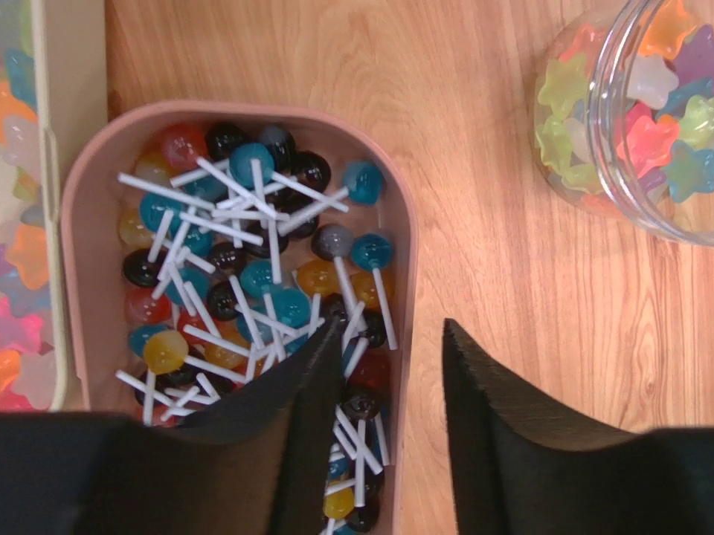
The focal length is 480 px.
**Question:** Depth estimate for the pink tray located at (x=404, y=279), please.
**Answer:** The pink tray located at (x=404, y=279) sits about 6.5 inches away.

**Question:** Depth estimate for the point at (x=89, y=71), please.
**Answer:** The point at (x=89, y=71) sits about 6.1 inches away.

**Question:** Depth estimate for the point at (x=65, y=198), please.
**Answer:** The point at (x=65, y=198) sits about 5.5 inches away.

**Question:** Depth estimate for the point at (x=503, y=105), please.
**Answer:** The point at (x=503, y=105) sits about 7.1 inches away.

